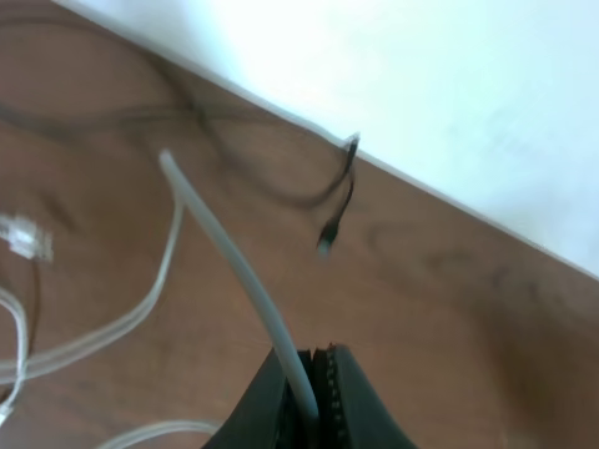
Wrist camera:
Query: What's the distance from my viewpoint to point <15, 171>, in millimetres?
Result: 335 mm
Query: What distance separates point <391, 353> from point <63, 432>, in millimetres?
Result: 332 mm
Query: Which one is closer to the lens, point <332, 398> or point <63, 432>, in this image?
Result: point <332, 398>
